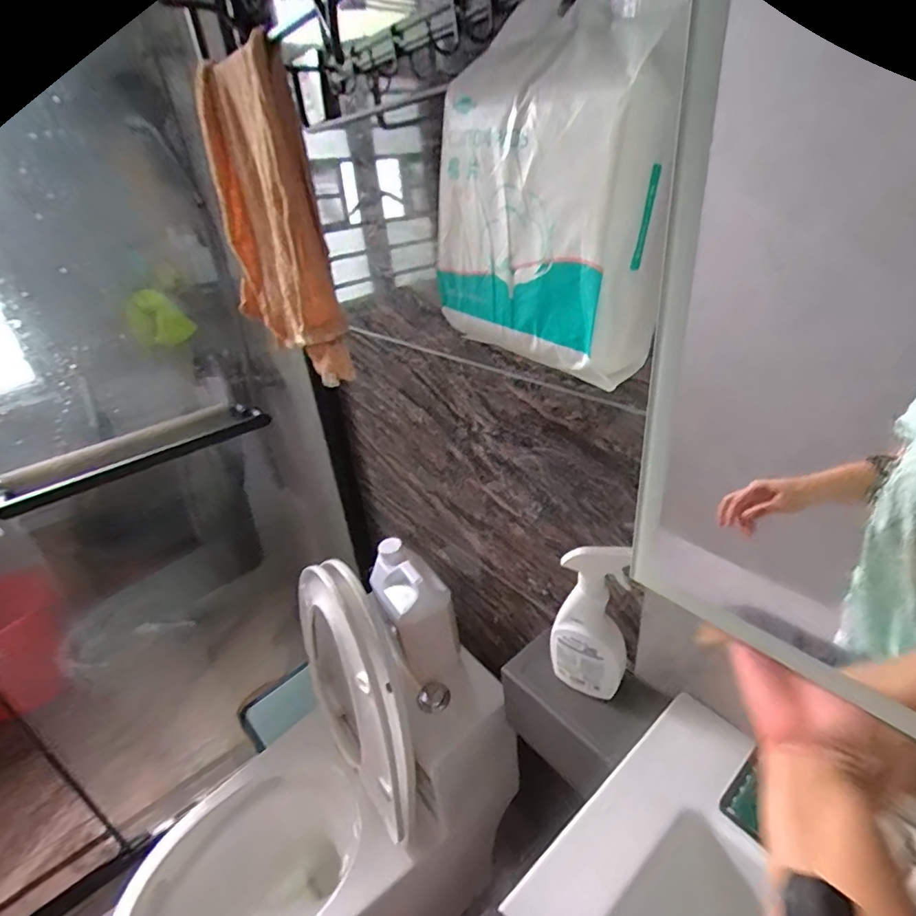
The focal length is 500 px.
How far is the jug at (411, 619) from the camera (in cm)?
91.7
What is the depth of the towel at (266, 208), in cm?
63.8
